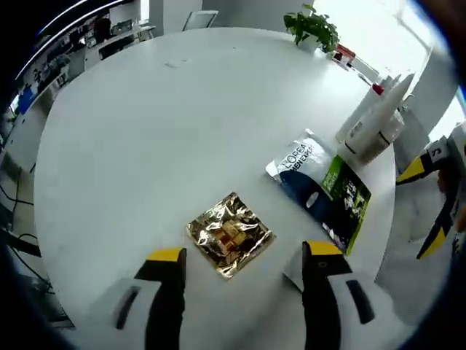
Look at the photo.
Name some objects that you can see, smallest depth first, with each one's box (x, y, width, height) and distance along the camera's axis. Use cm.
gold foil packet: [186, 192, 89, 87], 13.6 cm
L'Oreal face mask packet: [266, 129, 105, 125], 17.8 cm

